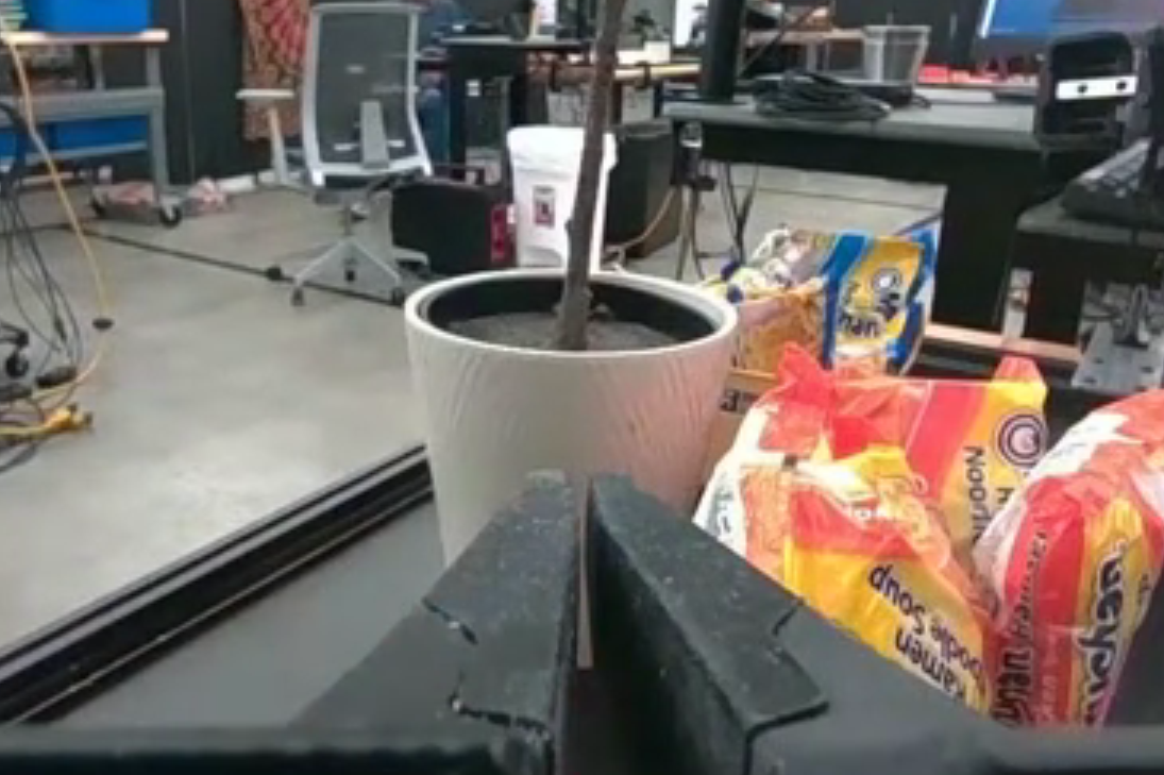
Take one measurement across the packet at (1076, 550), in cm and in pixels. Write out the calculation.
Actual span ≈ 4.9 cm
Opposite edges: (994, 520), (1155, 580)
Span in the image = sqrt((1155 - 994)^2 + (580 - 520)^2) = 172 px
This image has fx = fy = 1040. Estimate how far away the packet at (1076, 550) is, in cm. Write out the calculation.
Distance from the camera = focal length * actual span / span in the image = 1040 * 4.9 / 172 = 29.6 cm
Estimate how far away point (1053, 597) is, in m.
0.28
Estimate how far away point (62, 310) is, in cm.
373.2
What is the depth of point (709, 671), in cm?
6.5
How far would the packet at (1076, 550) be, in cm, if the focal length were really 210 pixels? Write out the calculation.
Distance from the camera = focal length * actual span / span in the image = 210 * 4.9 / 172 = 6.0 cm
